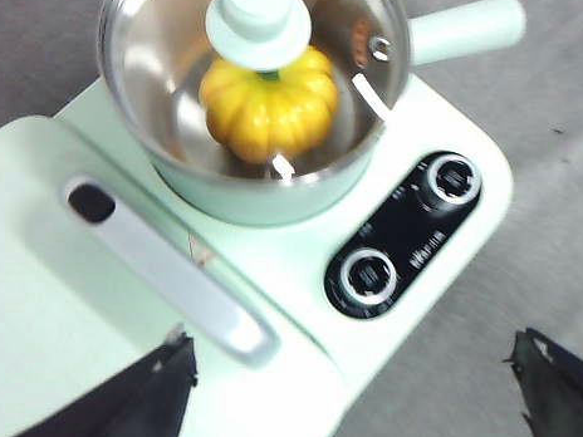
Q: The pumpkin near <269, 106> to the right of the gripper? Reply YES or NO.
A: NO
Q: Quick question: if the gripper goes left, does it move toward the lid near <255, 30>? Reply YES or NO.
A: YES
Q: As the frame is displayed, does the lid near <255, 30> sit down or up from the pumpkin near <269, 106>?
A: Up
